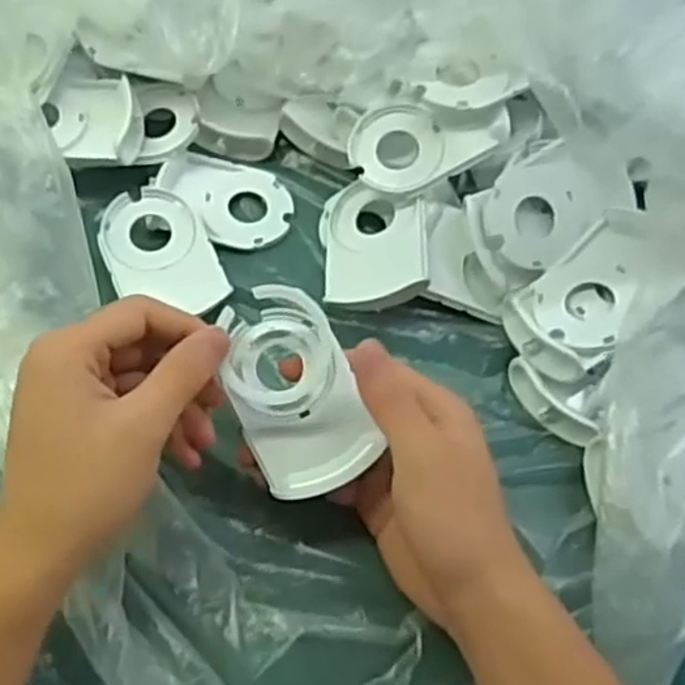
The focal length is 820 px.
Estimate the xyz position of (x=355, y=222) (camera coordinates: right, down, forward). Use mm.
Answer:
(6, -68, 478)

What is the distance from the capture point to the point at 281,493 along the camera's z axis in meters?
0.36

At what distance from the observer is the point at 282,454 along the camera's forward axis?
369 millimetres

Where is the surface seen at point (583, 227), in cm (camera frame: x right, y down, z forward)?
(12.7, -6.1, 45.8)

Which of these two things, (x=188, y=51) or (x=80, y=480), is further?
(x=188, y=51)

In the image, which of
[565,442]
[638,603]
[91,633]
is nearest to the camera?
[91,633]

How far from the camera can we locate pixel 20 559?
28.8 centimetres

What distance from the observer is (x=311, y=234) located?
0.48 m

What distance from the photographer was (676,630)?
0.37 m

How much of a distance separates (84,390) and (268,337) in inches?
3.73

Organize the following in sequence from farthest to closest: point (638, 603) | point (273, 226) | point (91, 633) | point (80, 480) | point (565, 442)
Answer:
1. point (273, 226)
2. point (565, 442)
3. point (638, 603)
4. point (91, 633)
5. point (80, 480)

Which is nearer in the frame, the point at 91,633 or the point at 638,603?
the point at 91,633

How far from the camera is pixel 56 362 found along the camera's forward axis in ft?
1.03

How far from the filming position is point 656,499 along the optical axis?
39.8 cm

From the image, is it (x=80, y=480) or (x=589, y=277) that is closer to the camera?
(x=80, y=480)

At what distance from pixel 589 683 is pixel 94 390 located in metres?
0.22

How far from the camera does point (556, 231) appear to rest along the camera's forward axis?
18.08 inches

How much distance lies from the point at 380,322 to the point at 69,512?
0.694ft

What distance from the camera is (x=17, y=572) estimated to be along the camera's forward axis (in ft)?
0.94

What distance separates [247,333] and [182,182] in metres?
0.15

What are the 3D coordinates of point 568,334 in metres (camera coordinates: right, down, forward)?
(0.112, -0.003, 0.429)

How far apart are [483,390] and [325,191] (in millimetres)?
157

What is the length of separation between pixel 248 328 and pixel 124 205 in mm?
134
